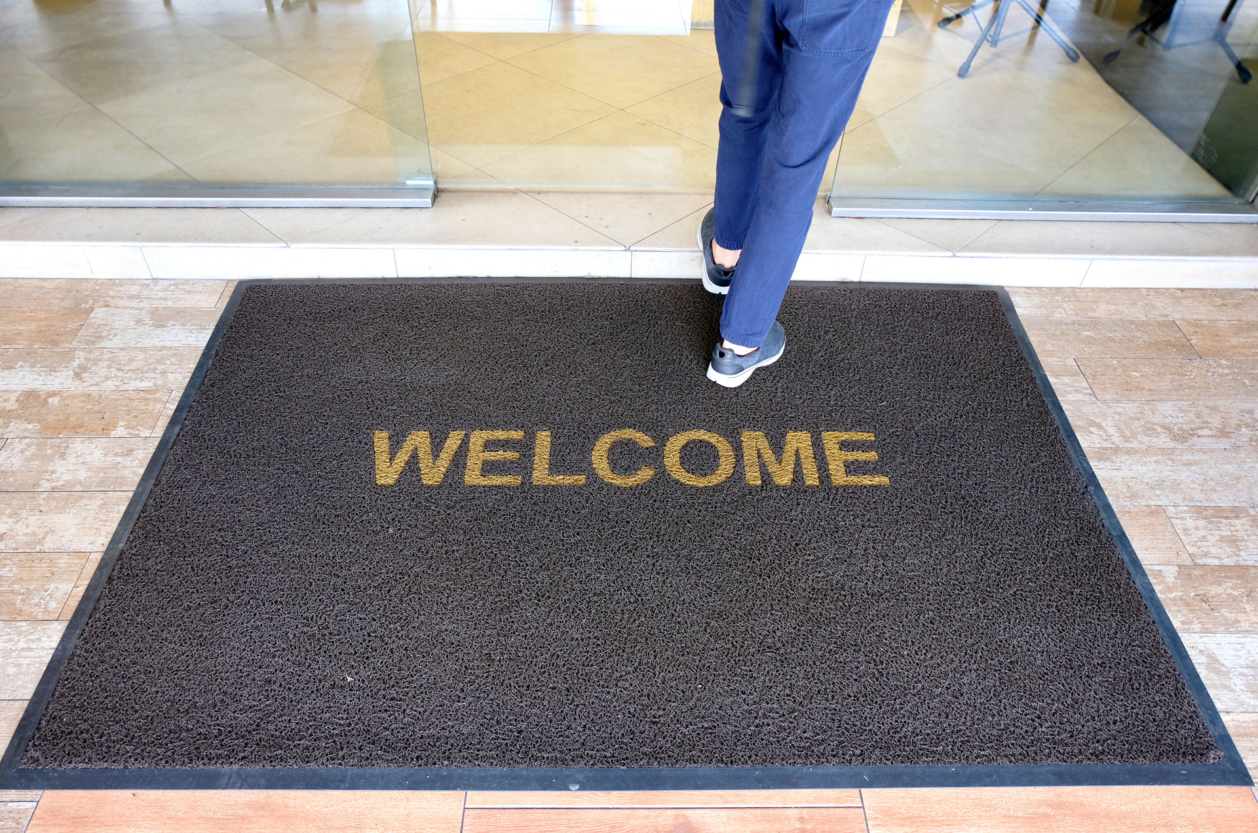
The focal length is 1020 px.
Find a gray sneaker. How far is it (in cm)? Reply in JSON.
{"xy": [709, 266], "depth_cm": 243.4}
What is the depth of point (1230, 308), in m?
2.62
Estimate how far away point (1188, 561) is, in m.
1.99
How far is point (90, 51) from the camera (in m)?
2.59
